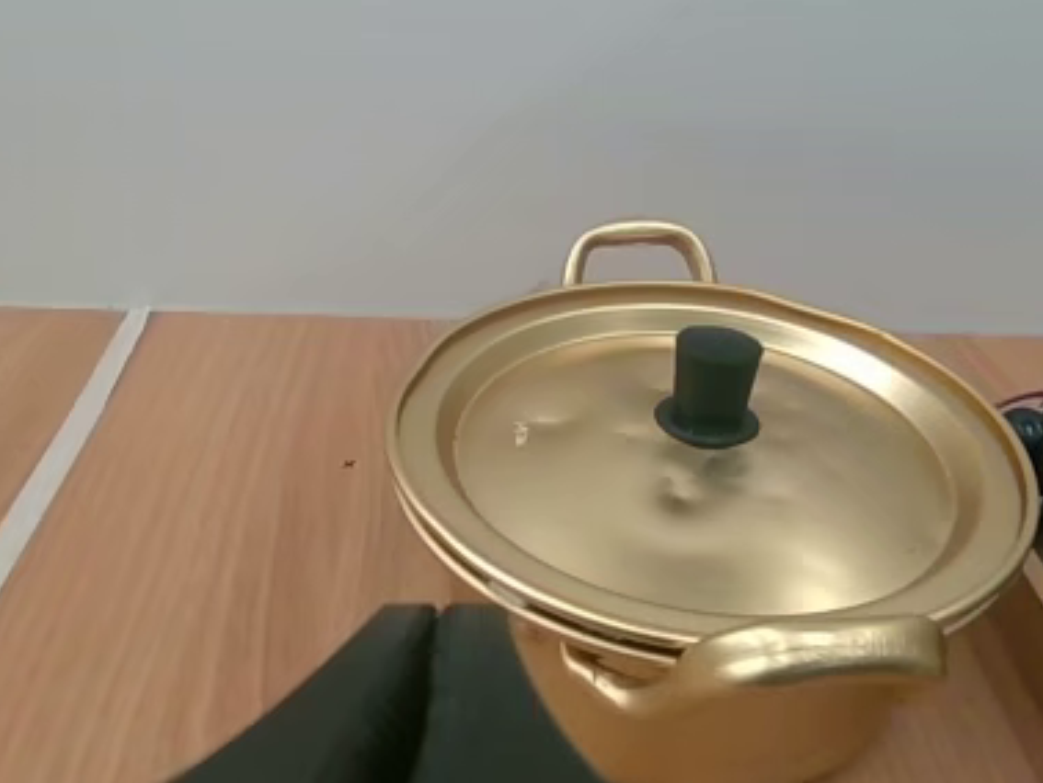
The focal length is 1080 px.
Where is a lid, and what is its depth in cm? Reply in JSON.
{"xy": [658, 464], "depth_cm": 26.9}
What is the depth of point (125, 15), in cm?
41.6
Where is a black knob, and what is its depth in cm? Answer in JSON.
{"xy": [707, 414], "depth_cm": 27.3}
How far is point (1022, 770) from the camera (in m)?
0.285
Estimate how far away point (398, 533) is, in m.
0.358
